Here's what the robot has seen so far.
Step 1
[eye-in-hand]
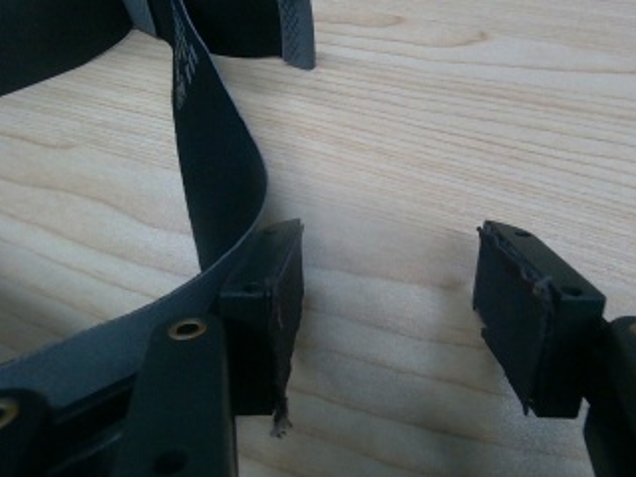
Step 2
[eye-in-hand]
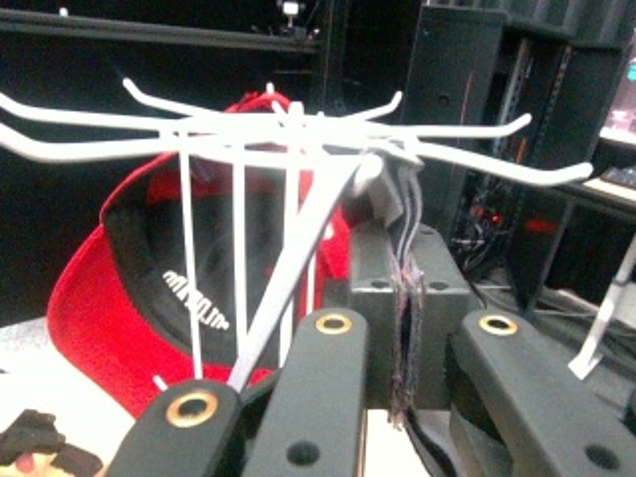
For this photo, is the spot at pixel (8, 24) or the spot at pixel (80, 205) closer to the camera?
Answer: the spot at pixel (8, 24)
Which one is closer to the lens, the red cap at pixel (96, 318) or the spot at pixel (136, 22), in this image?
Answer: The closer one is the red cap at pixel (96, 318).
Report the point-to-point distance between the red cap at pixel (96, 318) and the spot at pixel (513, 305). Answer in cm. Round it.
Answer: About 186 centimeters apart.
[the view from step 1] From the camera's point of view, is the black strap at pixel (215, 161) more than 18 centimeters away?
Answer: no
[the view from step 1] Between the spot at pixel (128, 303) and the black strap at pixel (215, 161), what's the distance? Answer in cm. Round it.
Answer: The distance is about 4 centimeters.
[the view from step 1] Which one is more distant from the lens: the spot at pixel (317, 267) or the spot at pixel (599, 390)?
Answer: The more distant is the spot at pixel (317, 267).
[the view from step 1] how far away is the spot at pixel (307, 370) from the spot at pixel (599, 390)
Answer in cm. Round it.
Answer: I'd say 6 centimeters.
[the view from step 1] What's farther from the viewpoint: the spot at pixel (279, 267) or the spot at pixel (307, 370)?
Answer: The farther one is the spot at pixel (307, 370).
